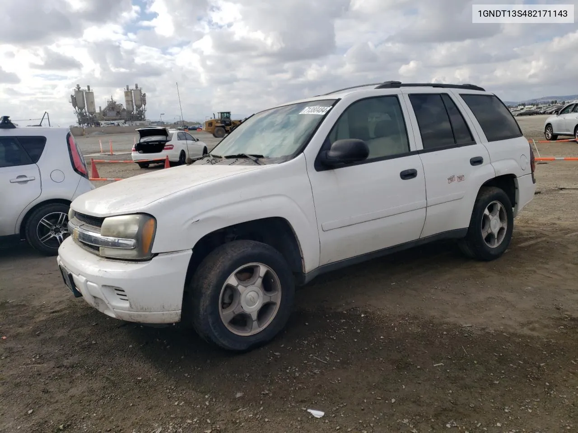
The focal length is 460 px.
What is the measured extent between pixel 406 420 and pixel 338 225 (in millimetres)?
1505

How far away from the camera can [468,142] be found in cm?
451

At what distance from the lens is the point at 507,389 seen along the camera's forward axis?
104 inches

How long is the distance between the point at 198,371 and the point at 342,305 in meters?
1.40

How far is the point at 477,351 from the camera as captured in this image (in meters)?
3.09

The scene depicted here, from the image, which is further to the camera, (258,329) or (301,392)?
(258,329)

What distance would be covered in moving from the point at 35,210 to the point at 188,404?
4.26 m

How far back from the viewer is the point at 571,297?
3.91 m

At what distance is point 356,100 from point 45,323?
3172 mm

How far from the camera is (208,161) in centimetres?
417

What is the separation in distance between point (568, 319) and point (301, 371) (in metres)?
2.14

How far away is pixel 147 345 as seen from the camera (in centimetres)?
338

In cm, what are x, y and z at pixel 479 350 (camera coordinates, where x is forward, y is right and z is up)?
(310, 127, -90)

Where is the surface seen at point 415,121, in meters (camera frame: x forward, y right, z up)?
(4.15, 1.13, 0.85)

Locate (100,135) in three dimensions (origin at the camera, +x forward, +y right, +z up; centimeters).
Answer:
(6438, -2621, 1131)

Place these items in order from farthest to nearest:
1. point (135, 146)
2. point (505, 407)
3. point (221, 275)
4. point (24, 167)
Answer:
point (135, 146), point (24, 167), point (221, 275), point (505, 407)

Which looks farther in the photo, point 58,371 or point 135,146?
point 135,146

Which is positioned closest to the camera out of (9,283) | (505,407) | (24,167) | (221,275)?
(505,407)

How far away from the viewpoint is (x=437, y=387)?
2695mm

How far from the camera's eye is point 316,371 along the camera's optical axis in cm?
291

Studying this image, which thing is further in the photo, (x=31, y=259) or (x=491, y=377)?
(x=31, y=259)

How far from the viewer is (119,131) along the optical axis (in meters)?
69.7

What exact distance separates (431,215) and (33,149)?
4.97 meters
